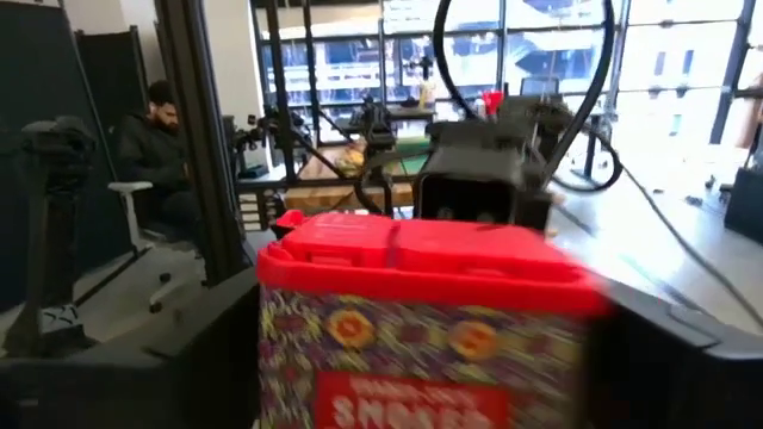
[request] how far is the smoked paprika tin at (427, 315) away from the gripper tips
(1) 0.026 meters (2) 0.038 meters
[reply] 2
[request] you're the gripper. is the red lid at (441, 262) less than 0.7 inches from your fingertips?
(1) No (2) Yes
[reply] 1
